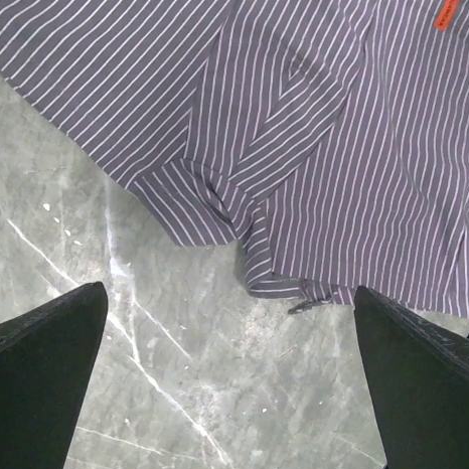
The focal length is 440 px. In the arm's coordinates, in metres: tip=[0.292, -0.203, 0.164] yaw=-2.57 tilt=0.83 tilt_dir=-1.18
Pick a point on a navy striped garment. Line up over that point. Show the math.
Navy striped garment: pixel (302, 123)
Where the gripper would land: (195, 253)
Offset right in the image ≈ 0.074 m
Offset up in the image ≈ 0.091 m
Image right, in the arm's axes = (cos(yaw), sin(yaw)) = (cos(-2.57), sin(-2.57)) = (-0.841, -0.541)
Image up, in the arm's axes = (-sin(yaw), cos(yaw)) = (0.541, -0.841)
Move = offset right × image right + offset up × image up = 0.074 × (-0.841, -0.541) + 0.091 × (0.541, -0.841) = (-0.013, -0.117) m
New position = tip + move = (0.292, -0.203) + (-0.013, -0.117) = (0.279, -0.320) m
Length of the move = √((-0.013)² + (-0.117)²) = 0.118 m
Already lined up (within 0.02 m)? 0.118 ≥ 0.02, so no
